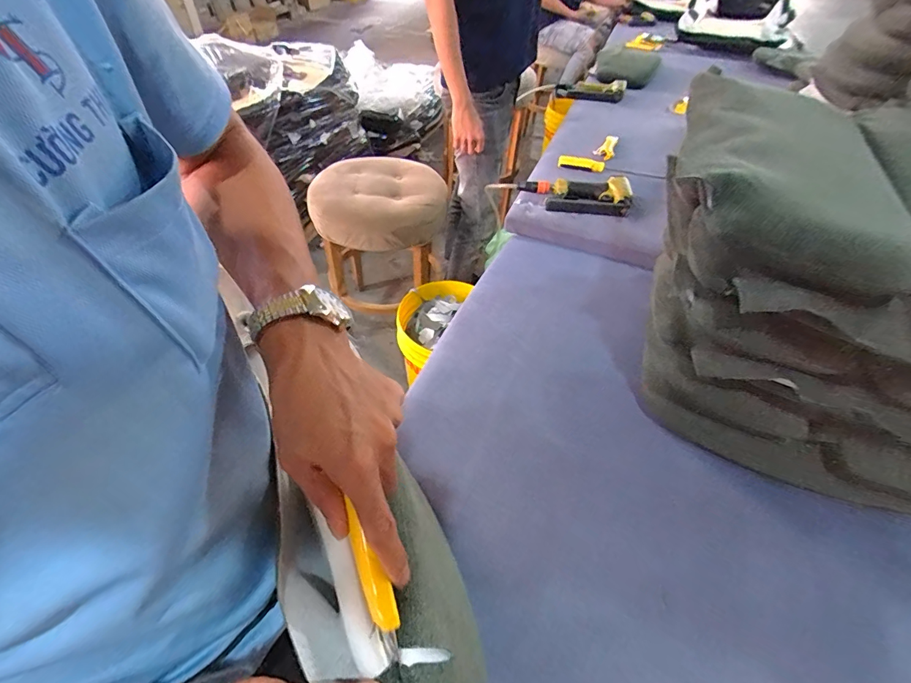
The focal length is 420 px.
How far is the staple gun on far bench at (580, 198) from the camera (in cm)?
98.2
